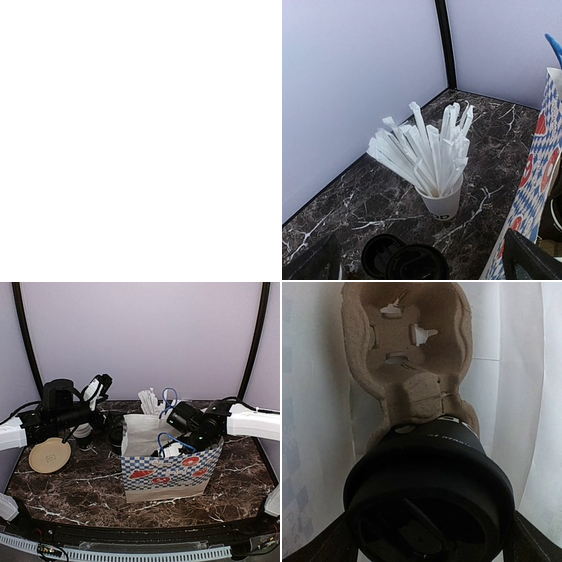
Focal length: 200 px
<question>What's the spatial distance between the coffee at (429, 497) and pixel (415, 502)? (Unit: centimetres) Format: JSON</question>
<answer>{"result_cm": 0.7}</answer>
<question>Between the brown pulp carrier at (405, 352) and pixel (445, 332), what's the distance? (Unit: centimetres) Format: JSON</question>
<answer>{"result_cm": 3.8}</answer>
<question>Which is the more faraway one, the coffee at (429, 497) or the brown pulp carrier at (405, 352)? Format: JSON</question>
<answer>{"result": "brown pulp carrier"}</answer>
<question>Which is nearer to the camera, would you say: pixel (453, 475) or pixel (449, 403)? Format: JSON</question>
<answer>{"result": "pixel (453, 475)"}</answer>
<question>Find which of pixel (398, 468) and pixel (445, 332) lies farther from the camera. Format: JSON</question>
<answer>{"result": "pixel (445, 332)"}</answer>
<question>What is the distance between the camera and pixel (415, 502)? (Unit: centimetres) Format: JSON</question>
<answer>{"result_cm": 6.9}</answer>
<question>distance from pixel (453, 475) to pixel (519, 544)? (Unit: centimetres) Format: JSON</question>
<answer>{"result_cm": 4.4}</answer>
<question>Pixel (449, 403) to pixel (398, 468), how far? (Unit: centimetres) Format: JSON</question>
<answer>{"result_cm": 7.5}</answer>
